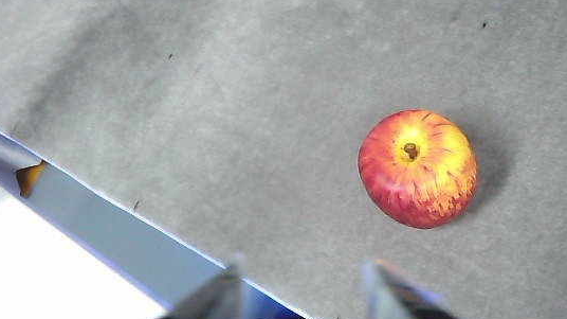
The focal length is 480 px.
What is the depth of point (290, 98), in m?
0.412
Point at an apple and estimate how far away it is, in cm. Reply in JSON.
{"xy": [417, 164], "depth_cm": 27.9}
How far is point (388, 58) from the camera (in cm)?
38.7
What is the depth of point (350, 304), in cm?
33.1
